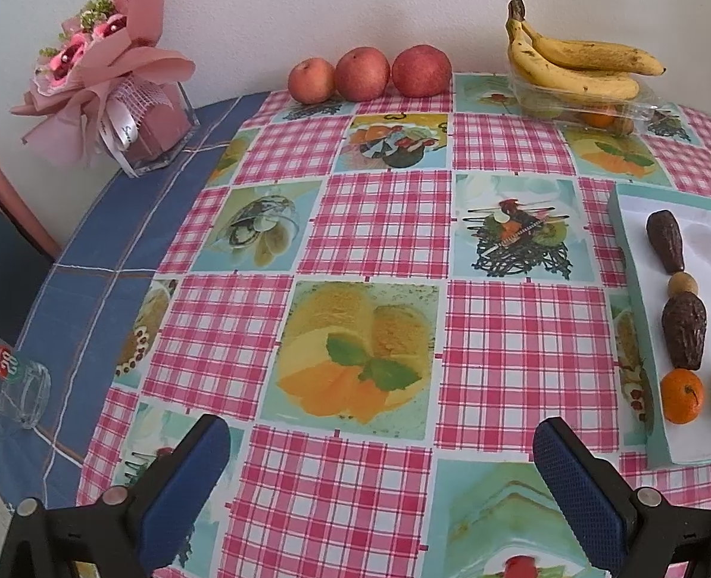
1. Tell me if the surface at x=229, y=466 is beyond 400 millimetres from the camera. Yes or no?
No
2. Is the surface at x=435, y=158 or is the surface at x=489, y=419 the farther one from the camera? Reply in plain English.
Comparing how far the surface at x=435, y=158 and the surface at x=489, y=419 are from the camera, the farther is the surface at x=435, y=158.
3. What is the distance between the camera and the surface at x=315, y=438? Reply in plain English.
From where the picture was taken, the surface at x=315, y=438 is about 225 millimetres away.
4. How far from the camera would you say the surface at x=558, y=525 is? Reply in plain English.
The distance from the camera to the surface at x=558, y=525 is 156 millimetres.
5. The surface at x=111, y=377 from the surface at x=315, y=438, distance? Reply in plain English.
A straight line from the surface at x=111, y=377 to the surface at x=315, y=438 would be 224 millimetres long.
